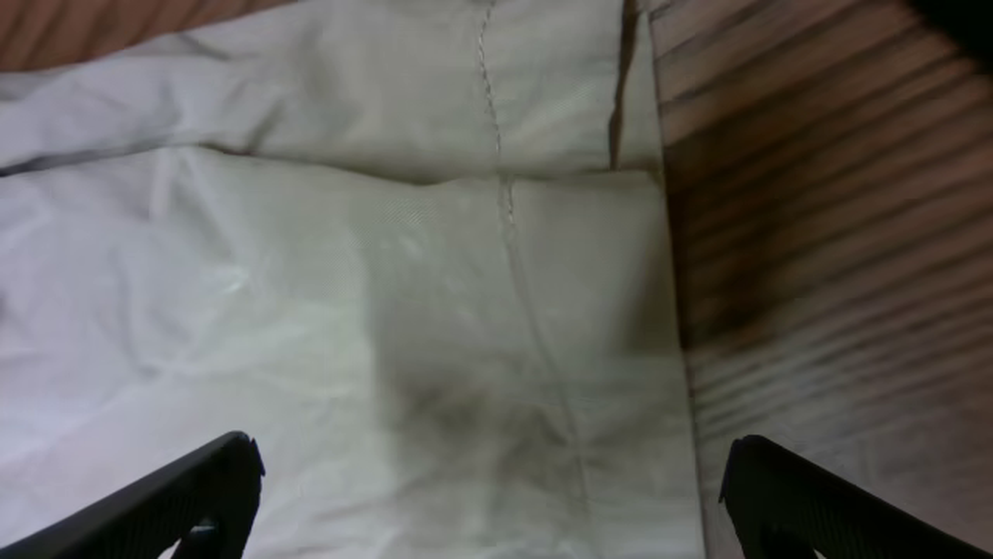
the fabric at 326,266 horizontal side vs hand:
left
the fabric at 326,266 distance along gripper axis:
2.3 inches
